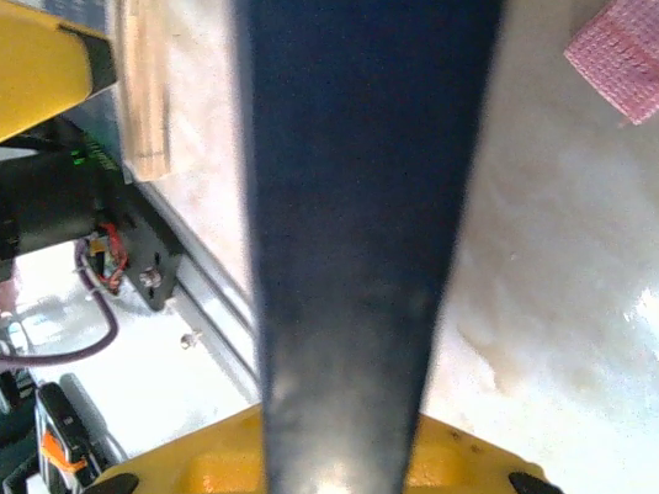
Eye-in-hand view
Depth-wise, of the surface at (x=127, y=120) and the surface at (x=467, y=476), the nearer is the surface at (x=467, y=476).
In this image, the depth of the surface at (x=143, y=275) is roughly 32.9 centimetres.
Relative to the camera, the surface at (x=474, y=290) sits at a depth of 16.7 centimetres.
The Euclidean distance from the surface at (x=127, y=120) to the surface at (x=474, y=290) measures 19.8 centimetres.
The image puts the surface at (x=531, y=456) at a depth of 17.3 centimetres.
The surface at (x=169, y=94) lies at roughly 25.4 centimetres from the camera.
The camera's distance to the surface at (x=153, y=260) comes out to 31.1 centimetres.
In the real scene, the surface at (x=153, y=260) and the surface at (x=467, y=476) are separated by 28.0 centimetres, point to point.
